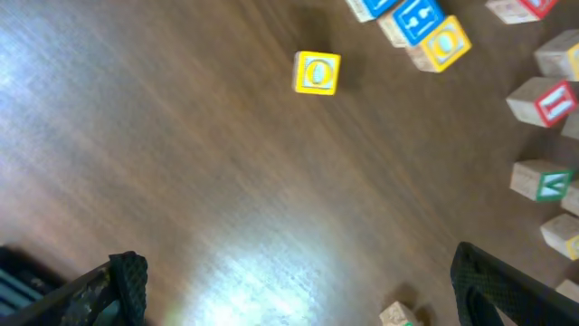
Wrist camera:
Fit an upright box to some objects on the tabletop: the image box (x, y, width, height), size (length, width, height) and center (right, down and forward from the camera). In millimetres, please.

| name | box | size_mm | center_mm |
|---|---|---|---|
| wooden letter block | [406, 15, 65, 57] | [36, 29, 34] | [117, -94, 239] |

